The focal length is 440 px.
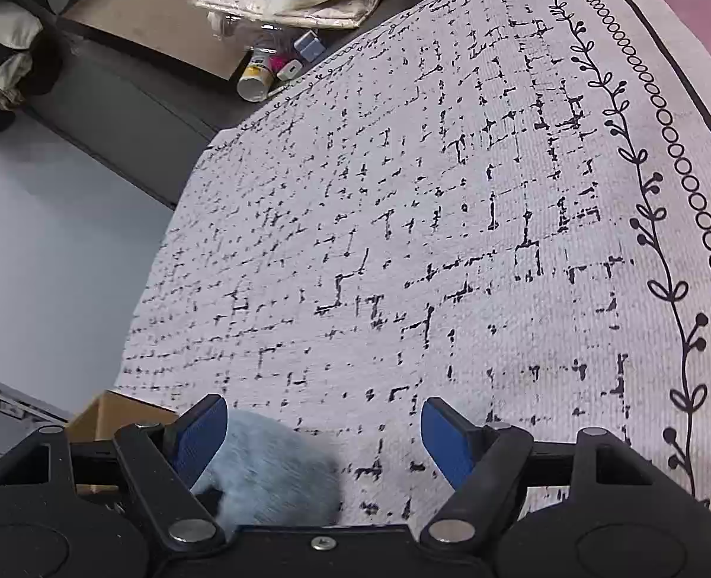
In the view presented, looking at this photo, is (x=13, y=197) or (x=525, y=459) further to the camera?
(x=13, y=197)

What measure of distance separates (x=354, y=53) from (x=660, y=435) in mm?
508

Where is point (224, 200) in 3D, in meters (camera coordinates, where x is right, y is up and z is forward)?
(-0.168, 0.115, 0.545)

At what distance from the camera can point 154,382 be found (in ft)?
1.531

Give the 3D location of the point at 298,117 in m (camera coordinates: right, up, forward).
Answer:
(-0.068, 0.212, 0.514)

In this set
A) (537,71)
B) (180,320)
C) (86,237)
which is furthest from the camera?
(86,237)

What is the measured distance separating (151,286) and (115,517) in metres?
0.588

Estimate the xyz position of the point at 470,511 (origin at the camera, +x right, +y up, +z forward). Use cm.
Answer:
(1.9, -3.4, 6.1)

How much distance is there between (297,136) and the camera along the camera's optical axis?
484 millimetres

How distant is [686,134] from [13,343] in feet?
5.282

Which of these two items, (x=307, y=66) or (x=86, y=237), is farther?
(x=86, y=237)

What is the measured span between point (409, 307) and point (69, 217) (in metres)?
1.552

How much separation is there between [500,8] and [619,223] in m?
0.259

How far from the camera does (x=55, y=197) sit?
1.311m

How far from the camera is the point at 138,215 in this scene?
158.7cm

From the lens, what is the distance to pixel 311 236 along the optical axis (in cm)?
36.5

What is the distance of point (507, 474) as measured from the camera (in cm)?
7.3

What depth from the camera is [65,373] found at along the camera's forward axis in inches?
48.87

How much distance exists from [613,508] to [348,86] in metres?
0.479

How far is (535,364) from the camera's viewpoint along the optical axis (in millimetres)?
183

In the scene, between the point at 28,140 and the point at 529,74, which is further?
the point at 28,140

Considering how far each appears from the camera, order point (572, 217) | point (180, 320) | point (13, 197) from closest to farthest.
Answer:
point (572, 217) < point (180, 320) < point (13, 197)

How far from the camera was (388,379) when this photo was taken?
238mm
